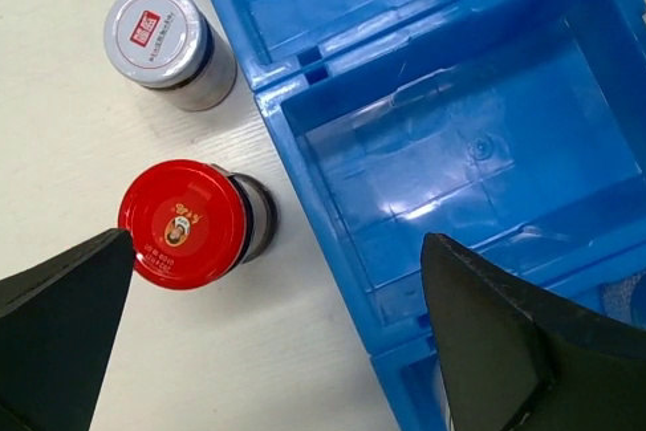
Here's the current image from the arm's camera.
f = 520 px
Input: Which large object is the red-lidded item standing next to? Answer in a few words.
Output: A blue plastic box
Input: how far from the grey-lidded bottle near (157, 37) are the gripper tips right now
Roughly is fine.
Output: 20 cm
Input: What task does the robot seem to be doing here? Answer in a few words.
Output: Probably putting jars into a box
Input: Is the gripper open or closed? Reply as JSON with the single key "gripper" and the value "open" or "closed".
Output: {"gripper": "open"}
